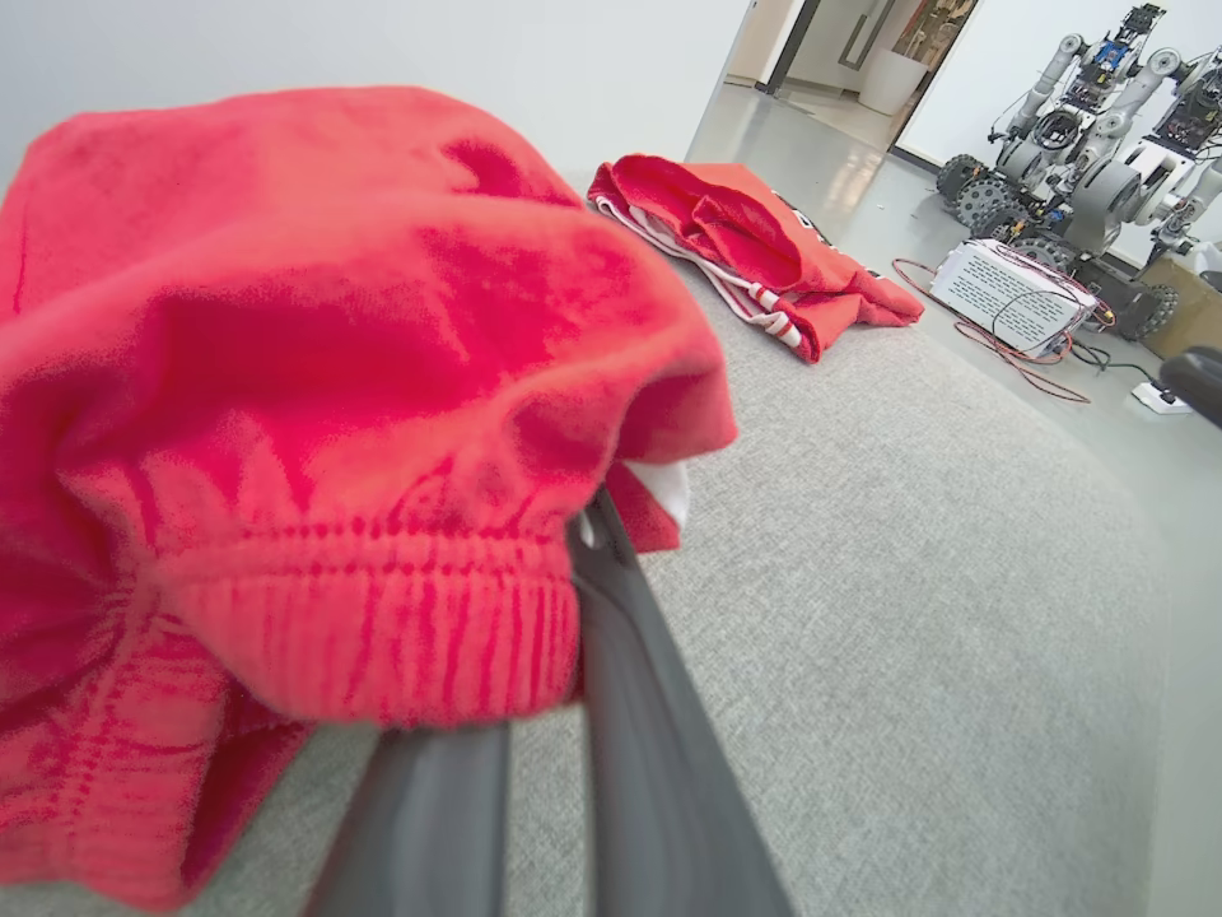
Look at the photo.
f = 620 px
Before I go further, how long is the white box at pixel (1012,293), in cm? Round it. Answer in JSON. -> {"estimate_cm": 34}
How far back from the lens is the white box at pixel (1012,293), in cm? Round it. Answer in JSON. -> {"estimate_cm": 146}
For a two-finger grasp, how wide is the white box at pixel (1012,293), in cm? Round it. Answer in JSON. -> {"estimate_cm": 19}
